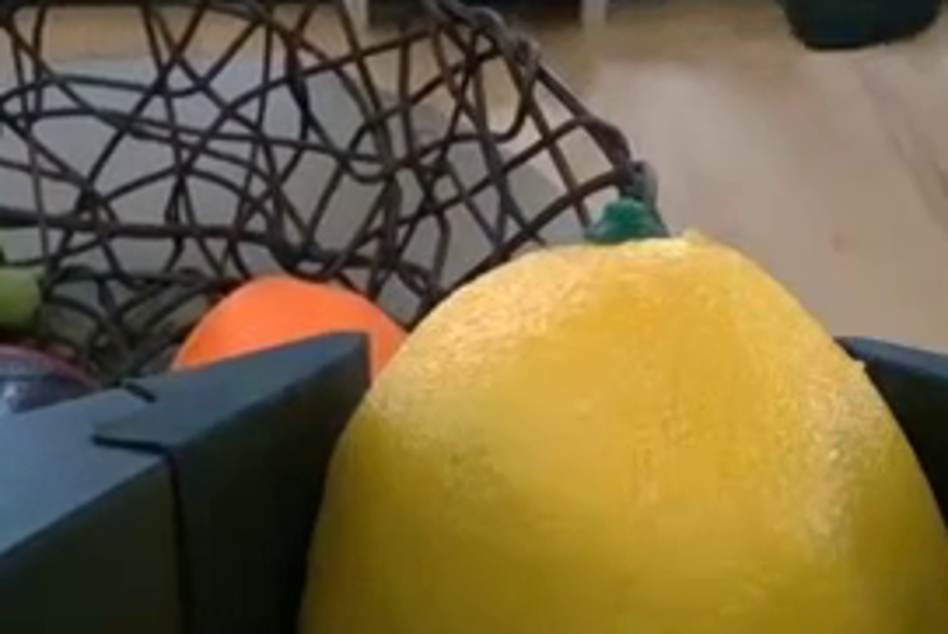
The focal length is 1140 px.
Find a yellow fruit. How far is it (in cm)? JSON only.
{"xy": [638, 621], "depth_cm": 7.4}
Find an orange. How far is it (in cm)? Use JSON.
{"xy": [278, 309], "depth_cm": 26.7}
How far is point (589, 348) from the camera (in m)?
0.086
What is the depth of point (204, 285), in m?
0.353
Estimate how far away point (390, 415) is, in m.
0.088
